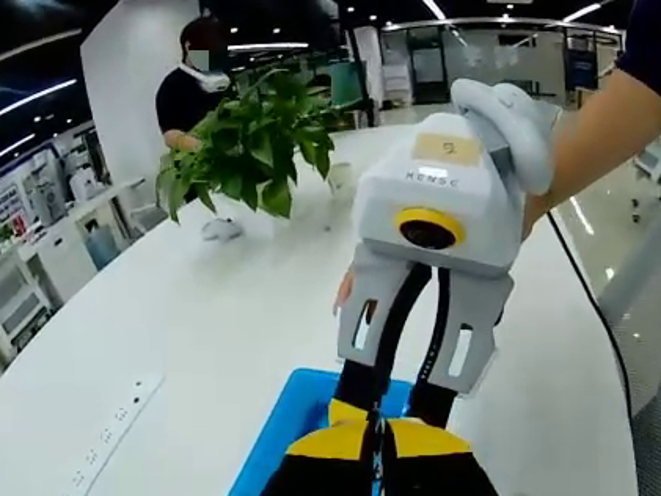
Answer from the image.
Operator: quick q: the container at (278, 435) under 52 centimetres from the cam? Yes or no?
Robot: Yes
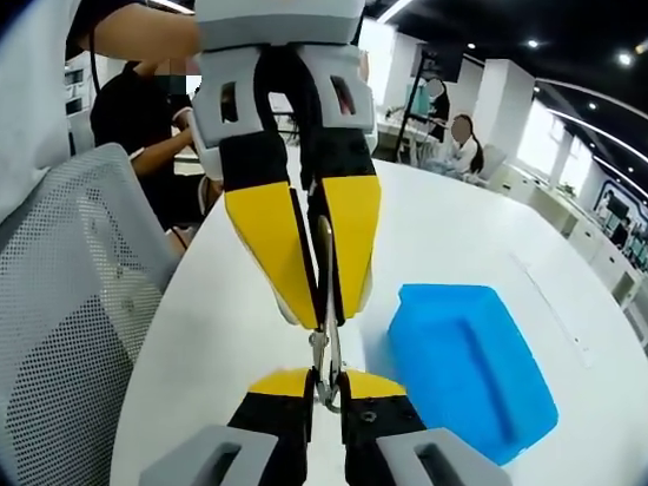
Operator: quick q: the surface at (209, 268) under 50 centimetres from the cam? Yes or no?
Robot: Yes
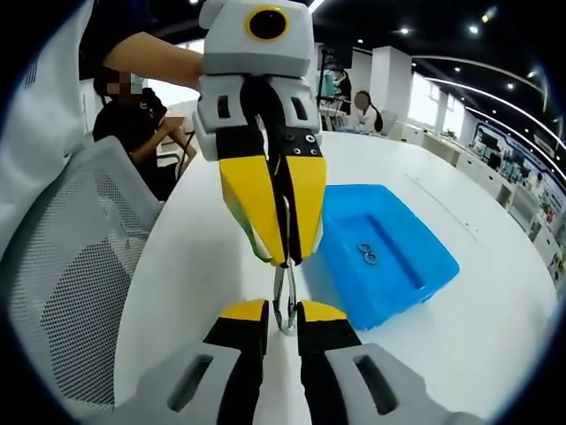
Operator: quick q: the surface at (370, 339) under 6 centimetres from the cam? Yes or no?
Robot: No
